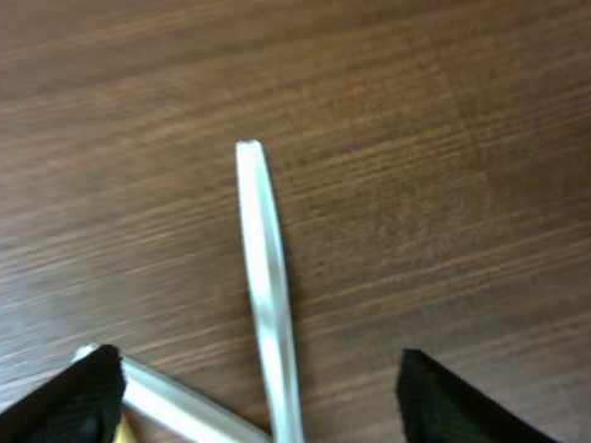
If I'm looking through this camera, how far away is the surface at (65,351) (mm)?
127 millimeters
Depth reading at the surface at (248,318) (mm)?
134 millimeters
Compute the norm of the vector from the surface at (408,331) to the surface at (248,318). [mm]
54 millimeters
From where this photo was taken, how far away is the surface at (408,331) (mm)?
138 millimeters
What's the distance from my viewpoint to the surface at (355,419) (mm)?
132 millimeters
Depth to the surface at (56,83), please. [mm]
142 millimeters
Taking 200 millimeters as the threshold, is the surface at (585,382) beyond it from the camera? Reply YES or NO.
NO
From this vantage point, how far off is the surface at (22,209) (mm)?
134 millimeters
